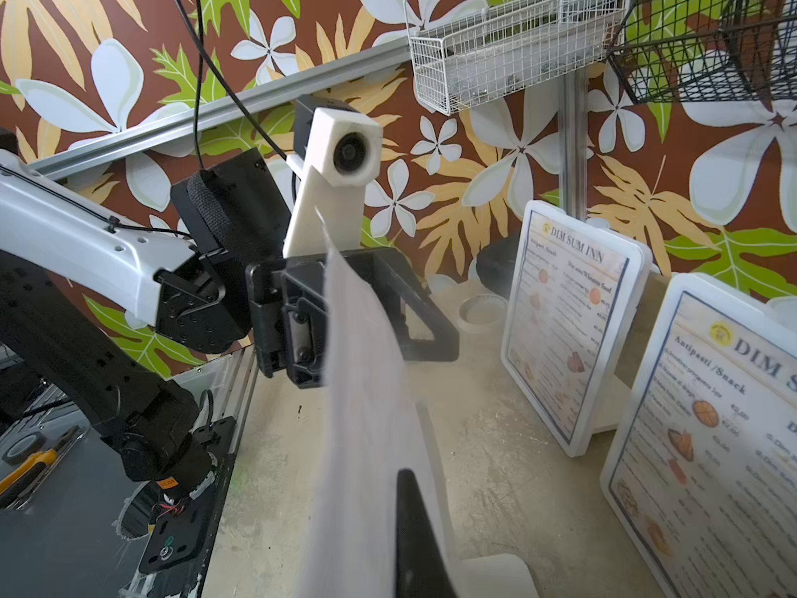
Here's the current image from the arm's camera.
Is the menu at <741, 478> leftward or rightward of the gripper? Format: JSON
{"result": "right"}
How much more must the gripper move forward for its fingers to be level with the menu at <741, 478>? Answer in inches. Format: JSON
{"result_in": 3}
